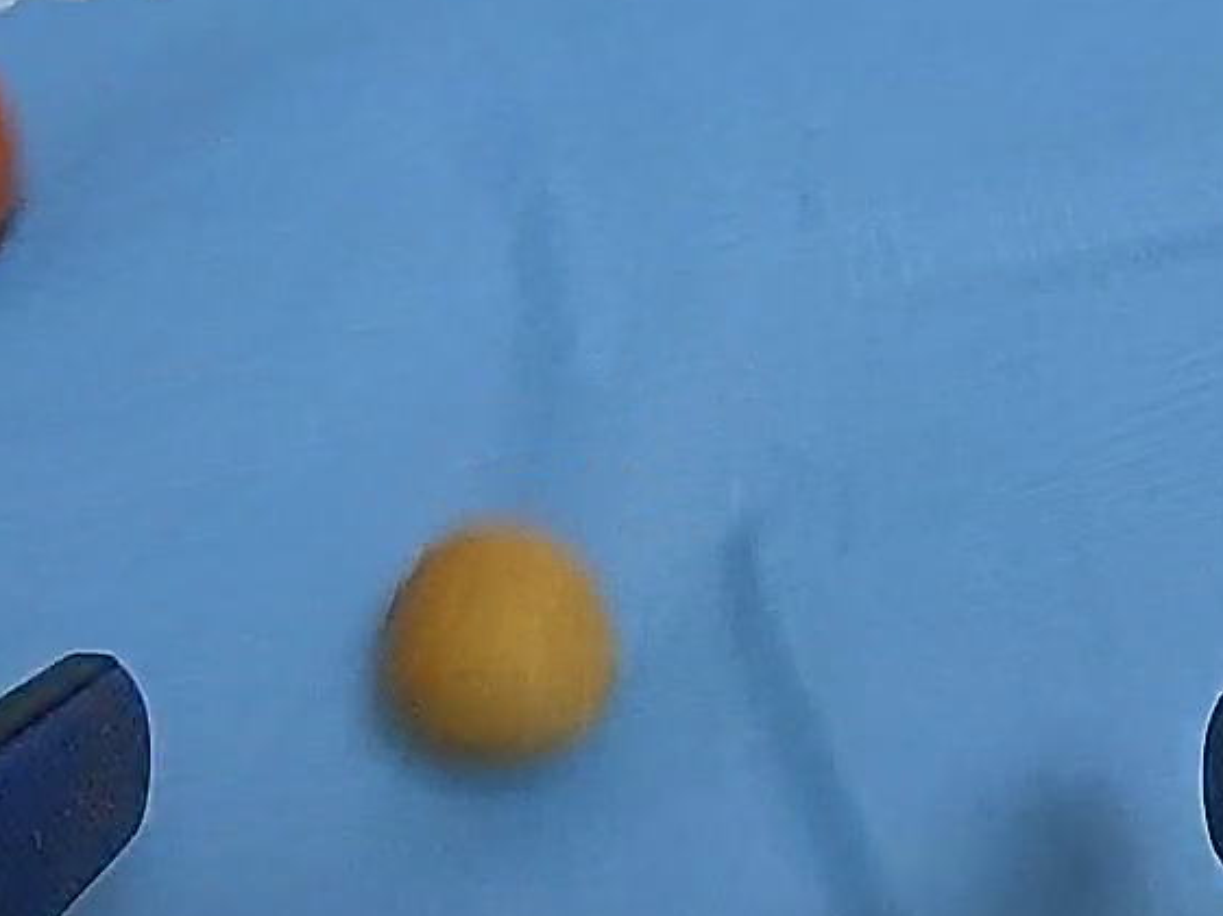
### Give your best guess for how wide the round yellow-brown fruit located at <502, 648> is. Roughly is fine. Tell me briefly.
1 inch

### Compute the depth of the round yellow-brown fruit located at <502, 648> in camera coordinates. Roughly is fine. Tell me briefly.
That's 7 inches.

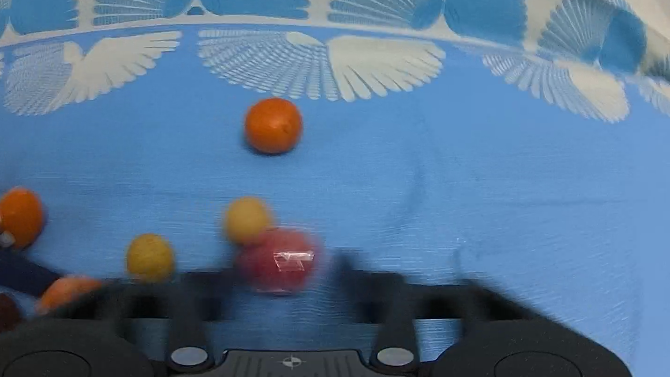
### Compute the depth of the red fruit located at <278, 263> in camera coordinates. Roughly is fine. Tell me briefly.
That's 6 inches.

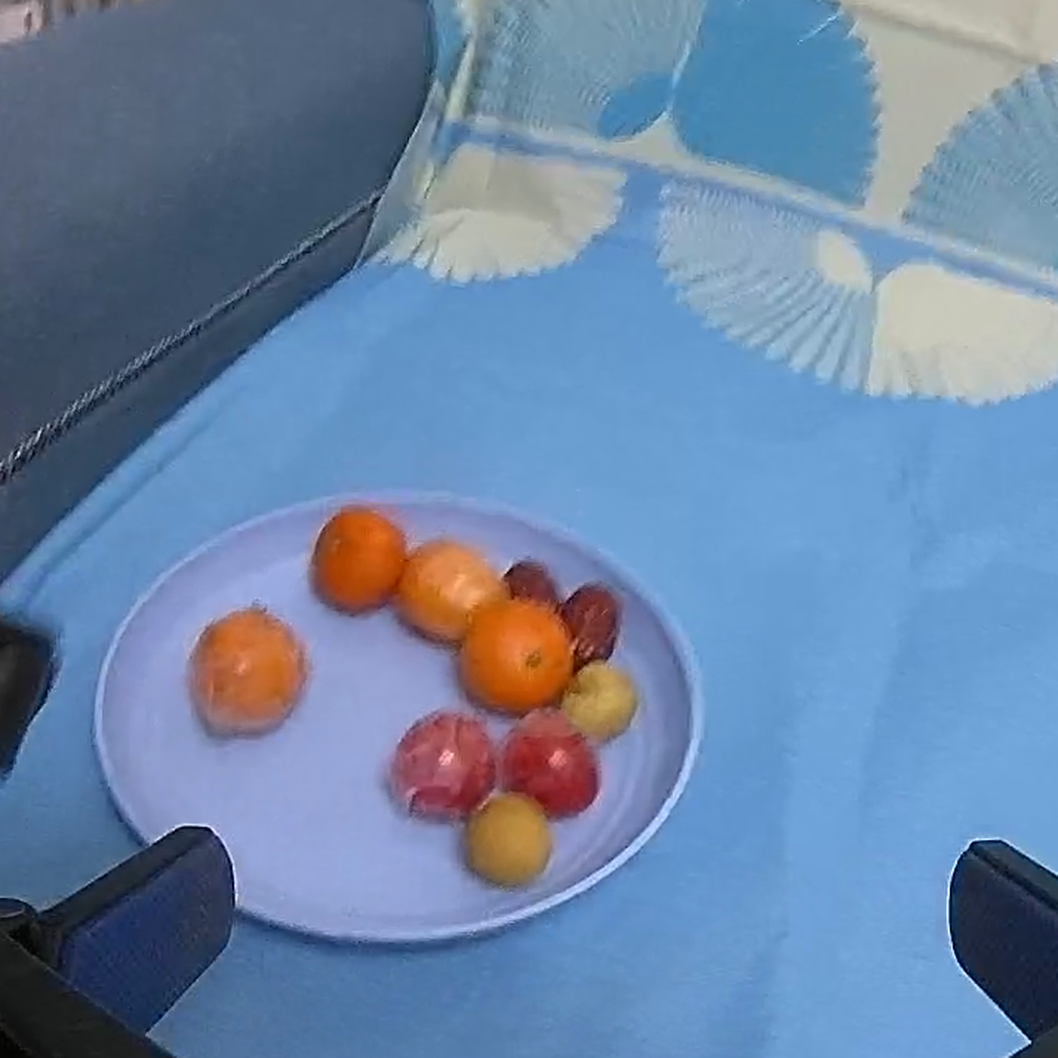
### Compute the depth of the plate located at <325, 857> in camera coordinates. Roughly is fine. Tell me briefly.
That's 13 inches.

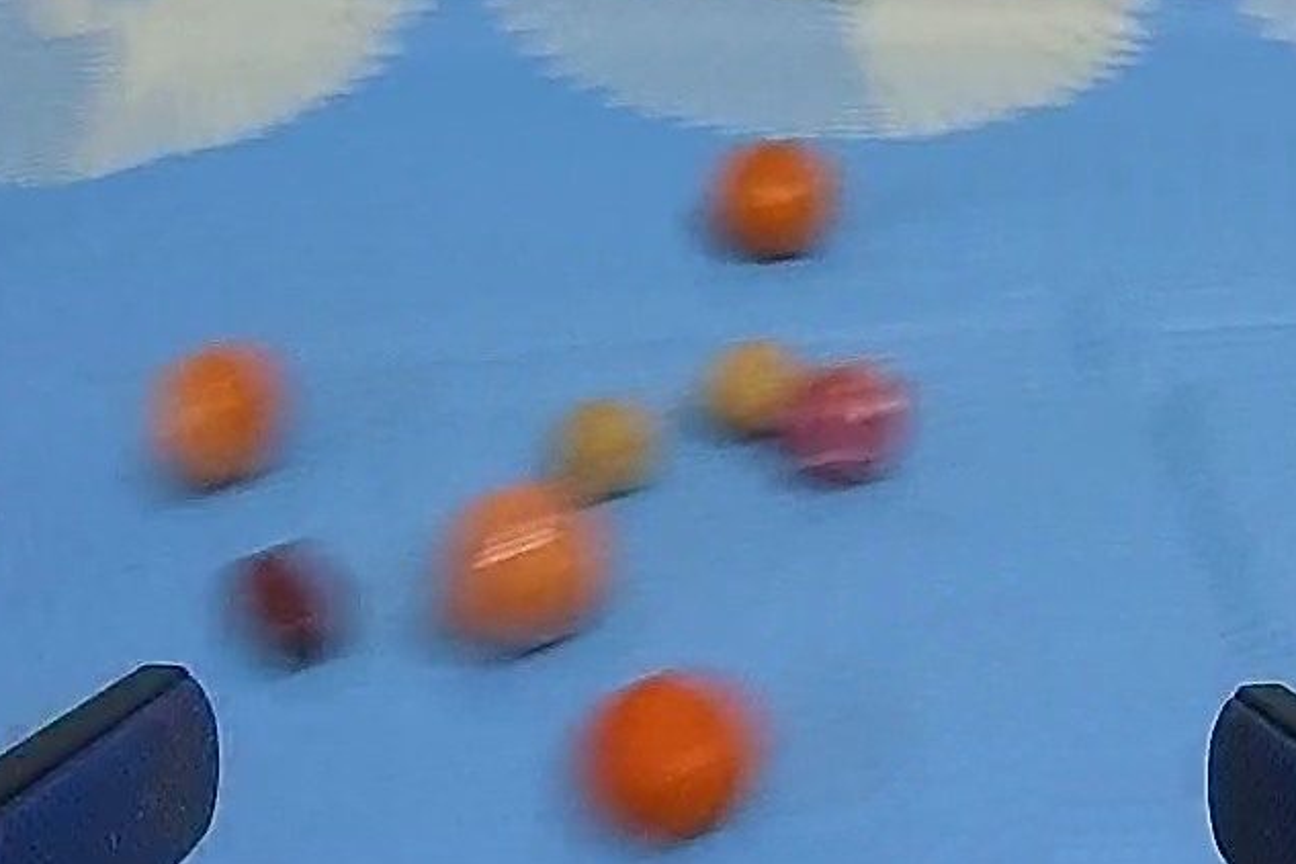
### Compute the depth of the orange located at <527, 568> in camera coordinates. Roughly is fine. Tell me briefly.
That's 14 inches.

